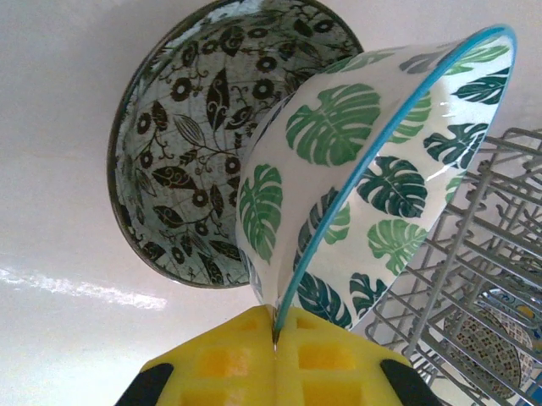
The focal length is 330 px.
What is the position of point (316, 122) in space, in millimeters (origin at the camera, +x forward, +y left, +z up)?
(79, -11, 19)

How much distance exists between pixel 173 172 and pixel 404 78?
113 millimetres

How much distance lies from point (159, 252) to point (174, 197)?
3.5cm

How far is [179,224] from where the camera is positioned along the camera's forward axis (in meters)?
0.151

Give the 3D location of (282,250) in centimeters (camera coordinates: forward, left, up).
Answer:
(7.5, -0.2, -1.1)

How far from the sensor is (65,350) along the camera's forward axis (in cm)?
17.8

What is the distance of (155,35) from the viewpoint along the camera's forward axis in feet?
0.450

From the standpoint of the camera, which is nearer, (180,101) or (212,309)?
(180,101)

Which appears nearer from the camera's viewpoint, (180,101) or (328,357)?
(328,357)

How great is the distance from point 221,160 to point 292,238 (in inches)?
4.21

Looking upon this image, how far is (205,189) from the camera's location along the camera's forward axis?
16.7cm

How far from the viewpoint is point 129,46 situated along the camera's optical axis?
0.134 meters

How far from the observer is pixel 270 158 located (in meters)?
0.088

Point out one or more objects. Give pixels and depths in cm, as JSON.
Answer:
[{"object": "leaf bowl", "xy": [356, 161], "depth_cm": 6.4}, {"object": "dark bowl", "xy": [178, 169], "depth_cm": 15.6}]

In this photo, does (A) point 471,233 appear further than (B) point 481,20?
Yes

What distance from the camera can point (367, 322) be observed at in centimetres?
33.1

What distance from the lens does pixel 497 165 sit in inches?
14.29

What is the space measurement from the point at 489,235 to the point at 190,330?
374 millimetres
